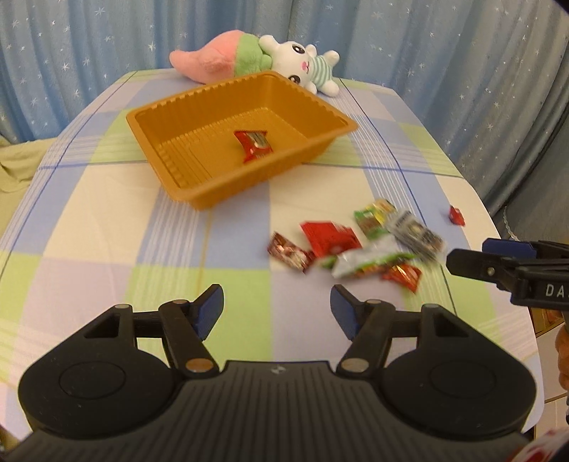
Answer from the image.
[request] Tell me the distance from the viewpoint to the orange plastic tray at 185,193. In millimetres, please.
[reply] about 243 mm
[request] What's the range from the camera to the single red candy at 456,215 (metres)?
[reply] about 0.336 m
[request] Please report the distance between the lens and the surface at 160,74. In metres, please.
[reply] about 0.585 m
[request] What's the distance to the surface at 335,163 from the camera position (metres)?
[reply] about 0.395 m
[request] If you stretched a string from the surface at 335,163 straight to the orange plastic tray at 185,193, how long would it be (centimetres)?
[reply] about 24.2 cm
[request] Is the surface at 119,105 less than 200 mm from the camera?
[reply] no
